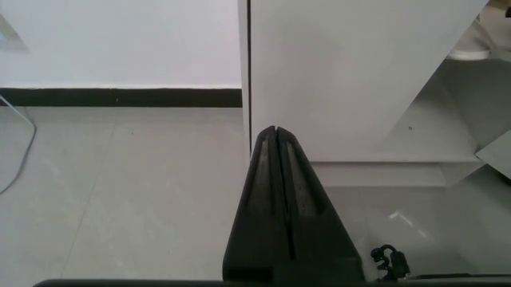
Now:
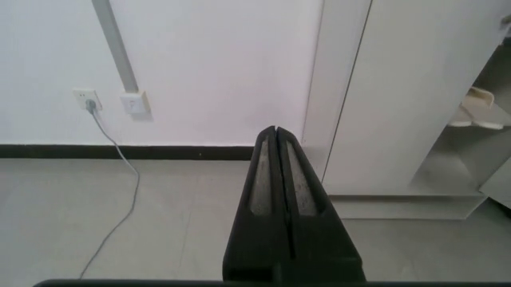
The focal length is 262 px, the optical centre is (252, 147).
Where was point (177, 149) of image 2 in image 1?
[82, 93]
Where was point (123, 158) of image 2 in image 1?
[9, 105]
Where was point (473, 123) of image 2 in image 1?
[491, 55]
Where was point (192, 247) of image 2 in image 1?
[91, 224]
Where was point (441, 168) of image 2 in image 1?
[429, 123]
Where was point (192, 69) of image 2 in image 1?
out of view
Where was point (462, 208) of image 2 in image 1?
[449, 174]
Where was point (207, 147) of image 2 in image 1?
[121, 90]
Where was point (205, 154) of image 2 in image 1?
[122, 99]
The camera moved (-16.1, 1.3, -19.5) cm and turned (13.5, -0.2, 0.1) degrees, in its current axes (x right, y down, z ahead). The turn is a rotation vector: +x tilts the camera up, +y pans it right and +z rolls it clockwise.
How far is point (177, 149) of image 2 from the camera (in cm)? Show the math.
Match in image 1: (82, 93)
Lens distortion: small
Corrected for the turn = (82, 93) rotated by (-13.5, 0.2, -0.1) degrees = (87, 156)
Disparity in x = 87 - 177 = -90 px
Pixels from centre = 87 - 252 = -165 px
Depth = (focal length · move right - pixels from centre · move ahead) / disparity = (262 · (-16.1) - (-165) · (-19.5)) / (-90) = (-4218.2 - 3217.5) / (-90) = -7435.7 / (-90) = 82.6 cm
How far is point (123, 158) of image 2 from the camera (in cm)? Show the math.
Match in image 1: (9, 105)
Lens distortion: small
Corrected for the turn = (9, 105) rotated by (-13.5, 0.2, -0.1) degrees = (13, 168)
Disparity in x = 13 - 123 = -110 px
Pixels from centre = 13 - 252 = -239 px
Depth = (focal length · move right - pixels from centre · move ahead) / disparity = (262 · (-16.1) - (-239) · (-19.5)) / (-110) = (-4218.2 - 4660.5) / (-110) = -8878.7 / (-110) = 80.7 cm
